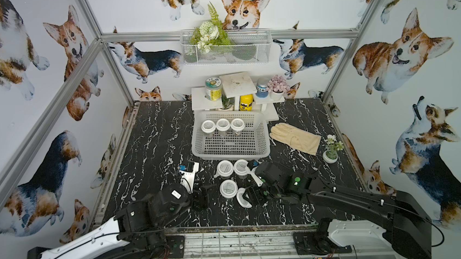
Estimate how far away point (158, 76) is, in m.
1.136
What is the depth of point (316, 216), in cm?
82.2
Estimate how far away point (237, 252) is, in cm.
74.2
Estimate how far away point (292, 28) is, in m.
0.951
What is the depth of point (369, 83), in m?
0.925
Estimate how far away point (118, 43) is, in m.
0.977
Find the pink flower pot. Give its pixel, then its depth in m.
(276, 86), 0.943 m
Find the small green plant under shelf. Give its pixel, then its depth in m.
(227, 103), 1.119 m
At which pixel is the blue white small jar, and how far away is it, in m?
(262, 91), 0.998 m
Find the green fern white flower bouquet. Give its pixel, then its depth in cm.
(209, 34), 80.2 cm
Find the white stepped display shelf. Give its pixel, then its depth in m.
(234, 86), 0.987 m
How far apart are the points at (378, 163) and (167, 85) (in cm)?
109.6
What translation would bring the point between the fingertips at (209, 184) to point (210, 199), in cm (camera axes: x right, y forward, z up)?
0.6, -6.5, -2.4
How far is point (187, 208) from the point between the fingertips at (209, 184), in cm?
13.0
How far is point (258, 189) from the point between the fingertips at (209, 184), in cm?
17.3
